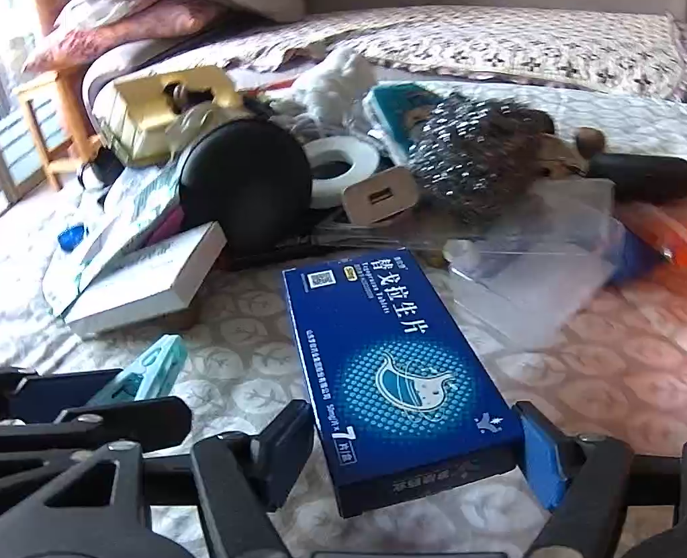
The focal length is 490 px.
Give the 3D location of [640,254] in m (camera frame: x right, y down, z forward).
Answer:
(0.159, -0.015, 0.237)

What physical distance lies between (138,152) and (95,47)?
4.318 ft

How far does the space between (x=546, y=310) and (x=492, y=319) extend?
0.094 feet

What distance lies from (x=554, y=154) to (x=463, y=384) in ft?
0.785

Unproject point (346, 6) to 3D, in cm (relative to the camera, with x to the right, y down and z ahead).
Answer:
(-1.7, -93.8, 155.3)

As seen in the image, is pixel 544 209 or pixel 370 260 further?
pixel 544 209

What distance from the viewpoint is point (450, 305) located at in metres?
0.254

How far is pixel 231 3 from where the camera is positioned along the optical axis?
134.6 cm

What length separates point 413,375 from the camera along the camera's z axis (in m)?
0.137

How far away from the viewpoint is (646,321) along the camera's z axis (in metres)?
0.220

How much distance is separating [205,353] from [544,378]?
17.0cm

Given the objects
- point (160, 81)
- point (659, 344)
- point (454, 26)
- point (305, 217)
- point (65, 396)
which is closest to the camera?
point (65, 396)

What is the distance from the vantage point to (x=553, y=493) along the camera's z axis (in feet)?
0.298

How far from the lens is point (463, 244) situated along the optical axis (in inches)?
10.20

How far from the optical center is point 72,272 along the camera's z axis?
33.8 cm

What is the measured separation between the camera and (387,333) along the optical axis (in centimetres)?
15.2

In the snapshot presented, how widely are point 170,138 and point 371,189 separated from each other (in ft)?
0.552

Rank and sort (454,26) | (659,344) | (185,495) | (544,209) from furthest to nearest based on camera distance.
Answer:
(454,26) > (544,209) > (659,344) > (185,495)

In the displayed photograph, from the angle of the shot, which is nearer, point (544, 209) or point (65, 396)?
point (65, 396)

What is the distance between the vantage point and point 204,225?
0.269 metres

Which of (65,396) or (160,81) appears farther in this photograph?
(160,81)

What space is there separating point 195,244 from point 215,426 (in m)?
0.094

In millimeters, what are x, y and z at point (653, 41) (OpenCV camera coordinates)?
(638, -523, 835)
